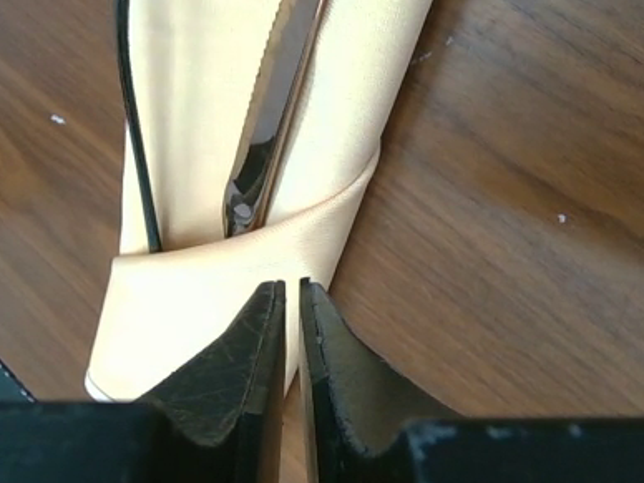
Question: How far does the surface at (264, 304) lie from the point of view of this shot? Reply in plain English.
Answer: Around 12.5 cm.

Question: how far apart the surface at (264, 304) and the surface at (226, 150)
Reply in plain English.
Answer: That's roughly 9.6 cm.

Question: From this vantage point, how far off is the surface at (218, 380)? Reply in plain English.
Answer: I'd say 8.8 cm.

Question: Tell me how far into the scene the surface at (233, 254) sits, measured from the camera. Reply in plain English.
Answer: 20.8 cm, roughly.

Question: Of the surface at (226, 150) and the surface at (473, 0), which sits deeper in the scene? Reply in plain English.
Answer: My answer is the surface at (226, 150).

